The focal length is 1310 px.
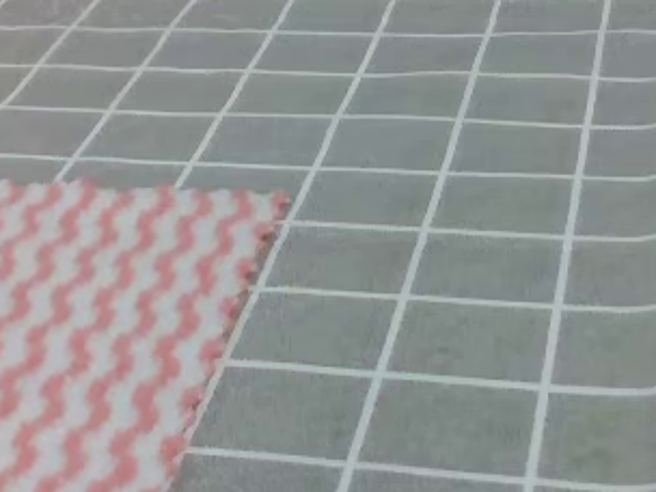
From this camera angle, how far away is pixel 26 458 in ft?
1.15

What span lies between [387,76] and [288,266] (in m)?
0.14

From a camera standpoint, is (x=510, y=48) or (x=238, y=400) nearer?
(x=238, y=400)

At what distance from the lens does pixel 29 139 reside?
517 millimetres

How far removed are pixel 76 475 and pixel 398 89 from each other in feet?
0.77

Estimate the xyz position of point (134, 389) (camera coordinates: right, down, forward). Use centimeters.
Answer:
(-5.5, 4.1, 37.4)

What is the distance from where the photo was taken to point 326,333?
1.277 feet

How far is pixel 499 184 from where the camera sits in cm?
45.4

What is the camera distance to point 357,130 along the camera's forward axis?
49.6 centimetres

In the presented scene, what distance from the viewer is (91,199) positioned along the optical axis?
0.47m

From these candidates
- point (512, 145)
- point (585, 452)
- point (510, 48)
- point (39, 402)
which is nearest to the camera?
point (585, 452)

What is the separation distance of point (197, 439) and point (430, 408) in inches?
2.52

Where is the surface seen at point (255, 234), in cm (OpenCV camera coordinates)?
(-2.4, -0.4, 43.9)

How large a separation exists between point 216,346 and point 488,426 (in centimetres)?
8.8

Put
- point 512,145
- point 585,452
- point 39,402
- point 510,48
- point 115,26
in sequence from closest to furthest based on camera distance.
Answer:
1. point 585,452
2. point 39,402
3. point 512,145
4. point 510,48
5. point 115,26

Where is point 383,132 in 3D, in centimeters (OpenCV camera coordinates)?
(2.0, -4.2, 49.3)

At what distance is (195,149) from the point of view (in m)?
0.50

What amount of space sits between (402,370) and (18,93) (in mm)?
253

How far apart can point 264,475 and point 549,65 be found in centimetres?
25.3

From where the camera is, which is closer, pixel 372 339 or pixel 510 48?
pixel 372 339

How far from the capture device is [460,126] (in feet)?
1.61

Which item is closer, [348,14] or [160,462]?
[160,462]

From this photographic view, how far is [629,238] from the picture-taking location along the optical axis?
417mm
